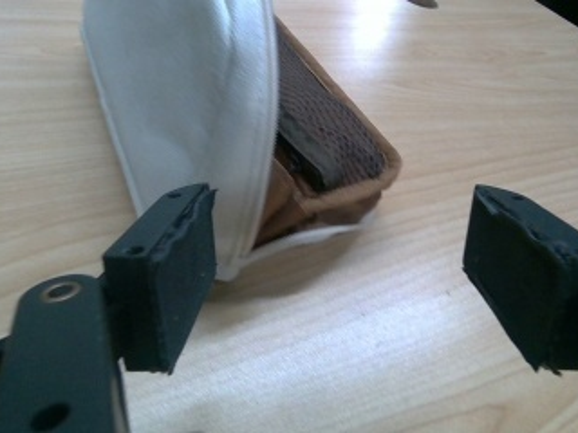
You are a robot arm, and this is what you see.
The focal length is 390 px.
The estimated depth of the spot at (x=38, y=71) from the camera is 26 cm.
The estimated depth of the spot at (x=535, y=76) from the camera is 39 cm.
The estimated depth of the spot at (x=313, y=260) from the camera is 19 cm.
